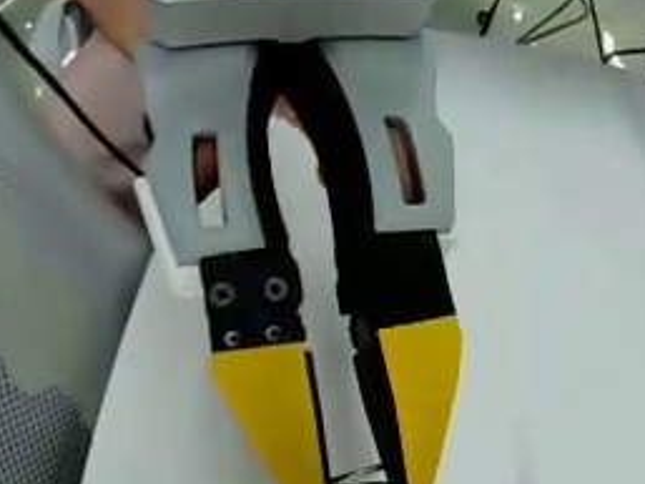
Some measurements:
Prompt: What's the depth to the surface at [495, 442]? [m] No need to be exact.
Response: 0.22 m.

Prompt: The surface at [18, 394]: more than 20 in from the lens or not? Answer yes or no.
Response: No.

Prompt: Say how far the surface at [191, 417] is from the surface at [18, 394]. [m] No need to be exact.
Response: 0.08 m.

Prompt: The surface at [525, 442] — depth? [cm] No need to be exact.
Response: 22 cm.

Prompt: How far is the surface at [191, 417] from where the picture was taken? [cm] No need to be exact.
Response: 22 cm.

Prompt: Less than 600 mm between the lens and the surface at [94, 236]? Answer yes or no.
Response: Yes.

